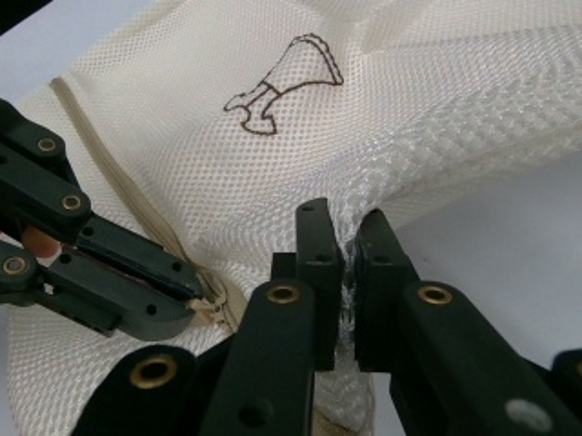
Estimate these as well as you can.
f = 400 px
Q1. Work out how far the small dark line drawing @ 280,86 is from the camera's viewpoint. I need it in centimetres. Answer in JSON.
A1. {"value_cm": 24.6}

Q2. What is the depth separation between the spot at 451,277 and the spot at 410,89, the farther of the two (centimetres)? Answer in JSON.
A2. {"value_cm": 5.5}

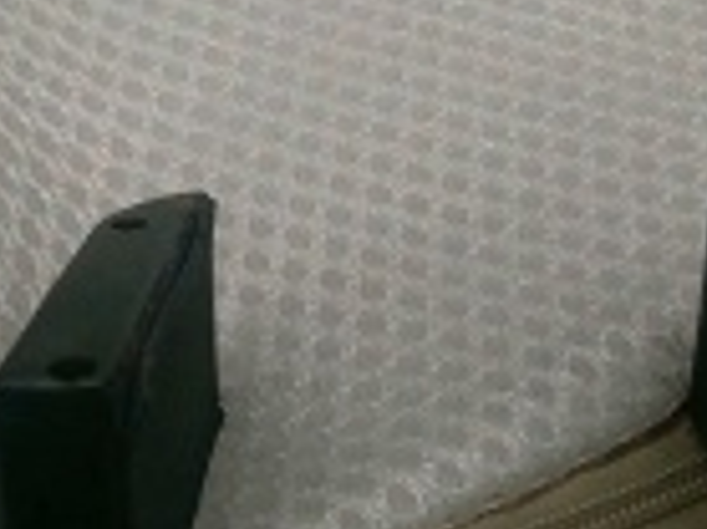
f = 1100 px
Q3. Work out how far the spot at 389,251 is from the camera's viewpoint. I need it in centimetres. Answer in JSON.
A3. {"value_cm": 11.1}

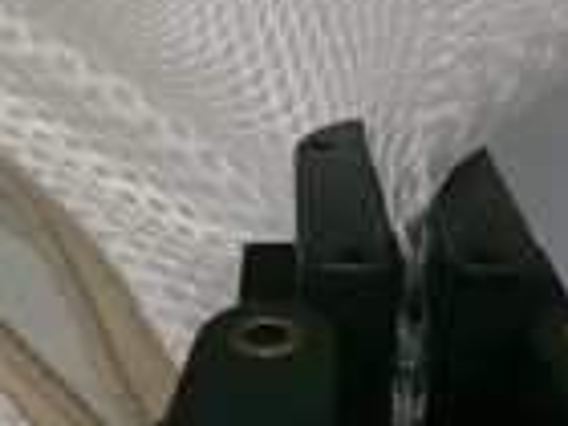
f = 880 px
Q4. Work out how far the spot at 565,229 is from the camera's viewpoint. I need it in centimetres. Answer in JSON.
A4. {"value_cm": 18.9}

